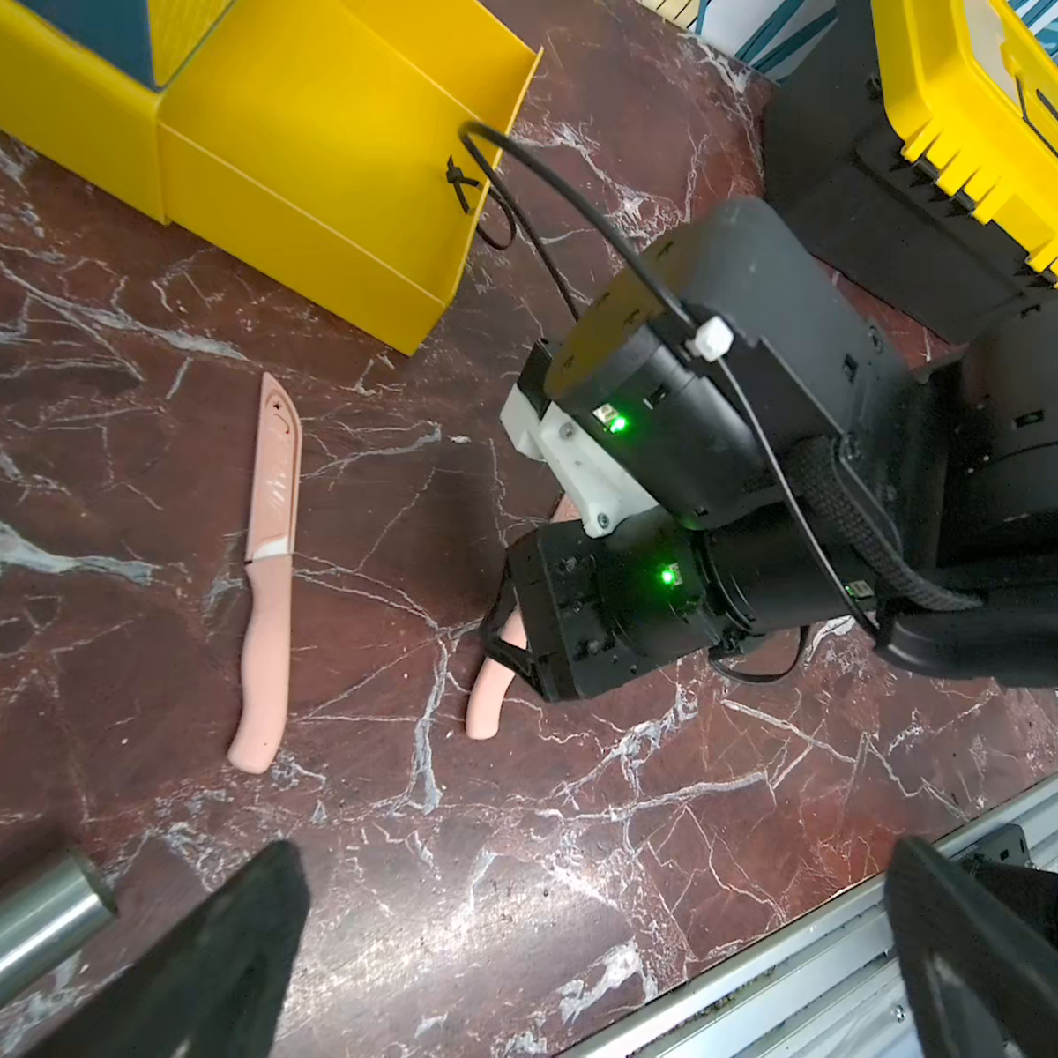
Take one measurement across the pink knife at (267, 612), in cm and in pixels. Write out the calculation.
Physical size: about 16.3 cm
Opposite edges: (254, 772), (286, 394)
Size in pixels = sqrt((286 - 254)^2 + (772 - 394)^2) = 379 px
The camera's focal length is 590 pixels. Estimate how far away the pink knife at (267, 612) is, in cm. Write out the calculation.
Distance from the camera = focal length * physical size / size in pixels = 590 * 16.3 / 379 = 25.4 cm
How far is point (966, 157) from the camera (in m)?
0.458
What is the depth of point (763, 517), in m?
0.183
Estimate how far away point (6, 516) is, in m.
0.230
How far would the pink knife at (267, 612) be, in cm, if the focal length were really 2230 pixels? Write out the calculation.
Distance from the camera = focal length * physical size / size in pixels = 2230 * 16.3 / 379 = 95.9 cm
